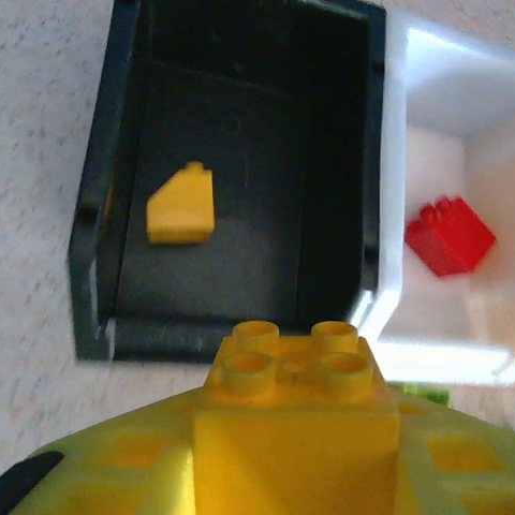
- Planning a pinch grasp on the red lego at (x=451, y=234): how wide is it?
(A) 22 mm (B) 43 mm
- B
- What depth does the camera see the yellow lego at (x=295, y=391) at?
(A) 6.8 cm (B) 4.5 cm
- A
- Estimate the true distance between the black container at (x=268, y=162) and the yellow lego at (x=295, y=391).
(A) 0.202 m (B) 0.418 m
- A
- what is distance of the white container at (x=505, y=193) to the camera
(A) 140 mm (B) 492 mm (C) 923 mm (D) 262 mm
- D
